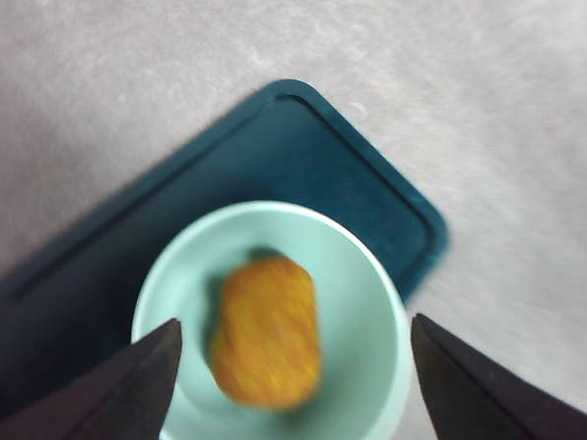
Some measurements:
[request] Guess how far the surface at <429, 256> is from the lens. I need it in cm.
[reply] 28.9
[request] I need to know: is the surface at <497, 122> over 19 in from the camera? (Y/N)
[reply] N
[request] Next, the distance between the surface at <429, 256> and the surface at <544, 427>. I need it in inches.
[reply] 8.8
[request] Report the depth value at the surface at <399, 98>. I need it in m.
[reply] 0.336
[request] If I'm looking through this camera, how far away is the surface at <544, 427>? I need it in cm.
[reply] 7.0
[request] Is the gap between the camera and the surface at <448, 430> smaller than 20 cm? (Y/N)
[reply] Y
